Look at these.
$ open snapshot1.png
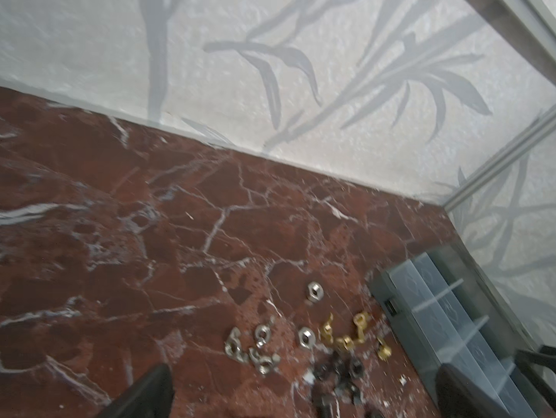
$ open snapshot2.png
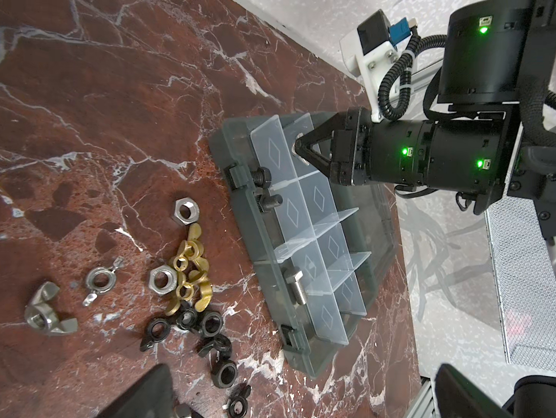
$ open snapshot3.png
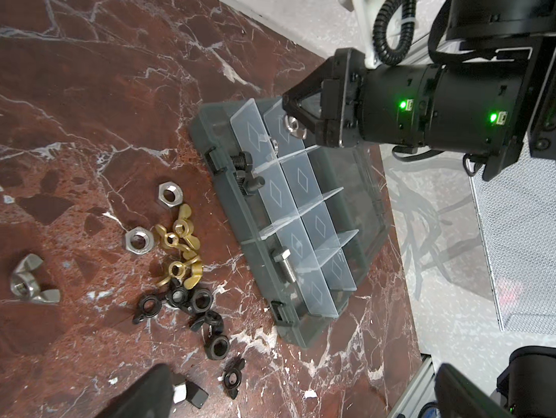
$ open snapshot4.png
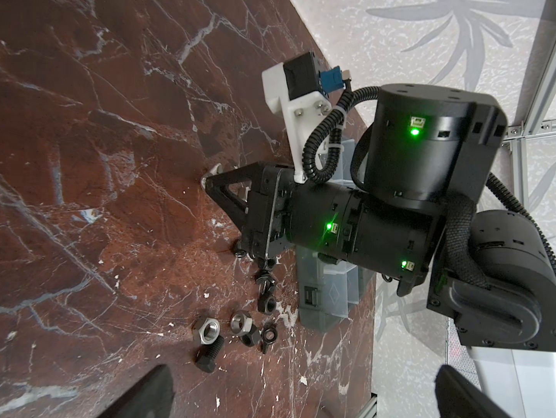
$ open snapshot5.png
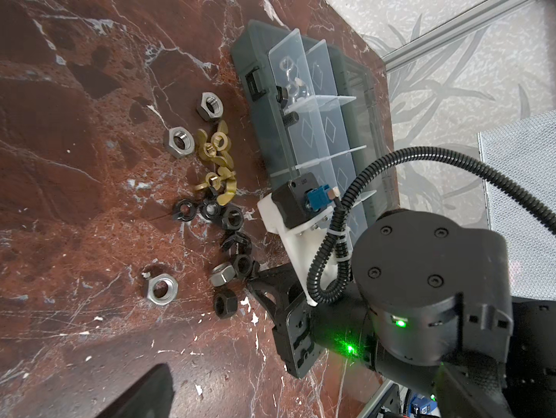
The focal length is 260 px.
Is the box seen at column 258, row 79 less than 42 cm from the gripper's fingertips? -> yes
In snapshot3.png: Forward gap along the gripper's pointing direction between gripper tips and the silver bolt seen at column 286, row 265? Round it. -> 25 cm
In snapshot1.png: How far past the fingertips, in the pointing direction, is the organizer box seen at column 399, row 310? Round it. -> 25 cm
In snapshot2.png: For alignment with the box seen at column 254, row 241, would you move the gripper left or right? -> left
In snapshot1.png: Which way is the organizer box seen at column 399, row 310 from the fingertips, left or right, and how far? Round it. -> right 15 cm
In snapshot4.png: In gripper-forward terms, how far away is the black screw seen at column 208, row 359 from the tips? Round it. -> 12 cm
